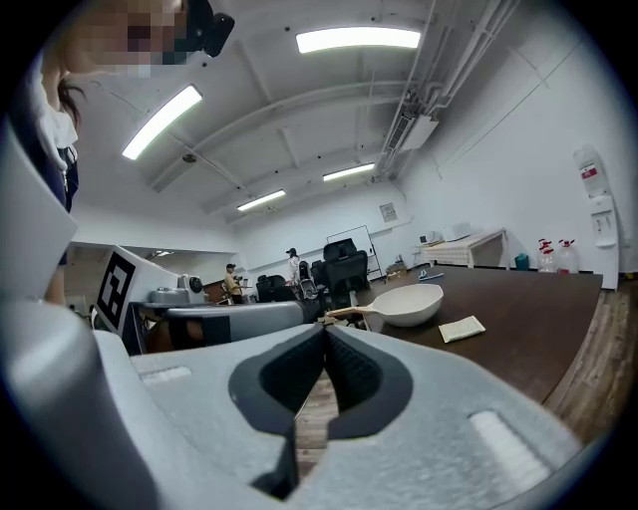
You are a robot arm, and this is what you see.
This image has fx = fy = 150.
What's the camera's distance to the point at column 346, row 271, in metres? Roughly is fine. ~1.55 m.
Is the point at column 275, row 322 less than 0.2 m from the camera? Yes.
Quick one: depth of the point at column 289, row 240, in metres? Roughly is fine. ~4.82 m.
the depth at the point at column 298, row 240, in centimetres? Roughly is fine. ~480 cm.
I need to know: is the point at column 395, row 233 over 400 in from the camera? No.
